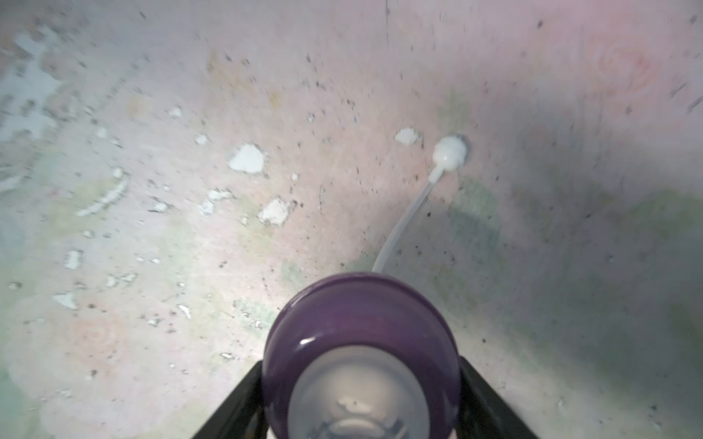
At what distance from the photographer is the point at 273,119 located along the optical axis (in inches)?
6.05

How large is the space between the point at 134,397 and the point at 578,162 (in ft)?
1.01

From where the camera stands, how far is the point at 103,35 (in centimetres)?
15.4

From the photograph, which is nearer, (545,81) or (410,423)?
(410,423)

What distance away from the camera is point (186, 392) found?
0.15m

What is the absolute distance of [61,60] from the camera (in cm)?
15.4

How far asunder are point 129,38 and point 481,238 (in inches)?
9.76

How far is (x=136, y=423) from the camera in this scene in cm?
15.4

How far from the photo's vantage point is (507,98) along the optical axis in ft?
0.50

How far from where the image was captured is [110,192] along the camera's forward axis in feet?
0.51

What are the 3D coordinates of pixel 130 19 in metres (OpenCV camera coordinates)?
(-0.140, -0.121, 0.154)

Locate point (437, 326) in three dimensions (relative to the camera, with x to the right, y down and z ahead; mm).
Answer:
(26, 29, 77)

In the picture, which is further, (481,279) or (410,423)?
(481,279)

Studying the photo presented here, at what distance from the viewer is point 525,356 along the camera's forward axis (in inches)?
6.00

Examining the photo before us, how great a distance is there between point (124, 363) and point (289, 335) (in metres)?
0.15

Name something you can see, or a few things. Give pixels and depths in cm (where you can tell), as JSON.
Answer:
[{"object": "clear nipple", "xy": [360, 396]}, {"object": "straw", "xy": [403, 225], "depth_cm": 15.3}, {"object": "purple collar", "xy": [361, 316]}]

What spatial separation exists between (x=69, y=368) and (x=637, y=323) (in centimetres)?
35.5
